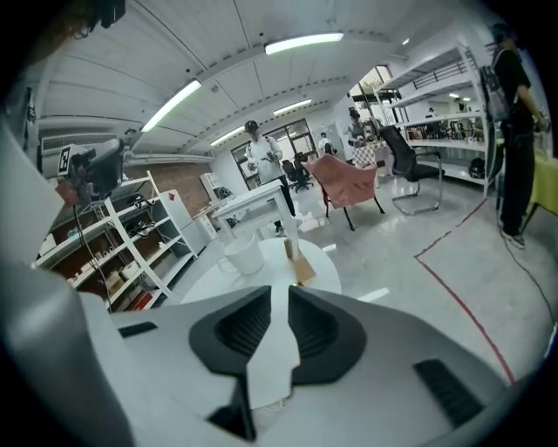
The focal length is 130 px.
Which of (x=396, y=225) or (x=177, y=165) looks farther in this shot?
(x=177, y=165)

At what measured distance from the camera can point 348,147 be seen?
423.0 centimetres

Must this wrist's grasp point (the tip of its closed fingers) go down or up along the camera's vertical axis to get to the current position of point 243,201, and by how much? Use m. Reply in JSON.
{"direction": "up", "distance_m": 0.203}

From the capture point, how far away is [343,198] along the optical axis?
4.031 ft

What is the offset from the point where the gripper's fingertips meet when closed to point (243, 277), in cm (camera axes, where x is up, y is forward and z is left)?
(-10.8, 25.4, 10.1)

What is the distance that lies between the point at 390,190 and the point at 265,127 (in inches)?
176.92

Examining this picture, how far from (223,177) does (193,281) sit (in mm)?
4313

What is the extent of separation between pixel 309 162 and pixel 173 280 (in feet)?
9.102

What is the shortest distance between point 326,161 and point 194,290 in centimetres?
124.1

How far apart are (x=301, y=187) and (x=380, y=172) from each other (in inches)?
89.75

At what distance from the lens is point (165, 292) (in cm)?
139.8

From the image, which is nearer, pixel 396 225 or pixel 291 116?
pixel 396 225

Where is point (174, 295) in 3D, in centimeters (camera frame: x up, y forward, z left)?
(-105.1, 143.9, 151.4)

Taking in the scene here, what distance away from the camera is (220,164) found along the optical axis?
4690 millimetres

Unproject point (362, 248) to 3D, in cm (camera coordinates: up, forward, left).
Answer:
(-23.3, 104.8, -72.5)

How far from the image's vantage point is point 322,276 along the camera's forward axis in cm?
25.9

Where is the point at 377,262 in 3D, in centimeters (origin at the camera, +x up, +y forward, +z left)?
(-31.1, 85.9, -75.2)

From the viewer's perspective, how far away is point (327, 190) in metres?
1.350

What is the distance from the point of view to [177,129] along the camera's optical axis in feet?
7.059

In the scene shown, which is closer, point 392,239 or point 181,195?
point 392,239

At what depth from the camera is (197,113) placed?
2008 mm

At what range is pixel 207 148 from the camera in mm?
4063

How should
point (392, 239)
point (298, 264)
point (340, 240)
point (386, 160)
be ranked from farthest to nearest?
1. point (386, 160)
2. point (340, 240)
3. point (392, 239)
4. point (298, 264)

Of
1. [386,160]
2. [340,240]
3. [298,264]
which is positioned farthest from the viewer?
[386,160]

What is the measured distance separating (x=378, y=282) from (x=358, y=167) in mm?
2249

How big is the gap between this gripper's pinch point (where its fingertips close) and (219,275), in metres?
0.390

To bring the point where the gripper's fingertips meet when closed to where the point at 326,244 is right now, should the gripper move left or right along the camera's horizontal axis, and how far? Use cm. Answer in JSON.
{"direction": "right", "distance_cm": 48.3}
